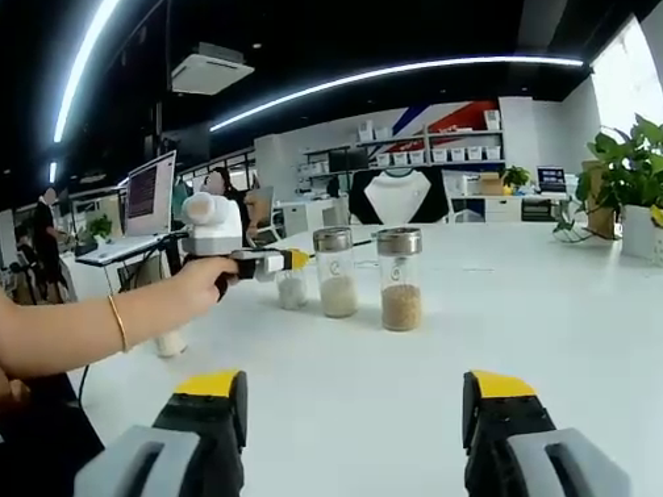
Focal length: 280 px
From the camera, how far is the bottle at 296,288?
43.1 cm
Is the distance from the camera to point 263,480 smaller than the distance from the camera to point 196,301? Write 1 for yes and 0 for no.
1
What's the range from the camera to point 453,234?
84.4 cm
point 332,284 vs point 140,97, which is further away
Point 140,97
